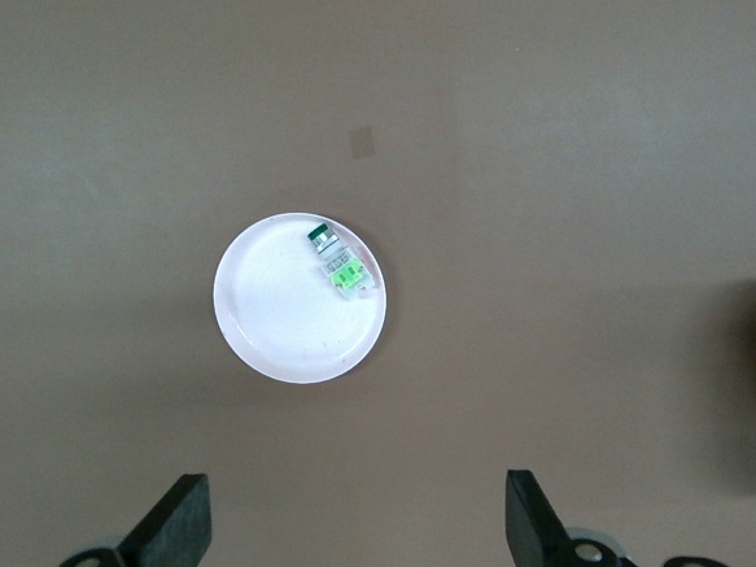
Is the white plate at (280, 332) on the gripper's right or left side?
left

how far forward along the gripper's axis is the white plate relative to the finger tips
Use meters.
0.397

